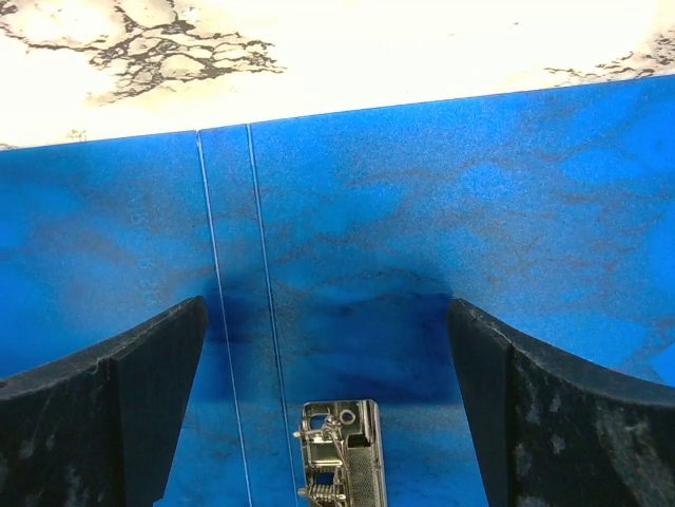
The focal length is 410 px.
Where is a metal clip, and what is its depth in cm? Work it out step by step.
Pixel: (339, 433)
Opposite edges: (303, 458), (380, 451)
Size in pixels = √((380 - 303)² + (458 - 451)²) = 77 px
Physical size ≈ 3.0 cm
Depth = focal length · physical size / size in pixels = 410 · 3.0 / 77 = 16.0 cm
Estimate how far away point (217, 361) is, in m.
0.158
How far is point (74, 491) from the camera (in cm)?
7.8
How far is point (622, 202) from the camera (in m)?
0.144
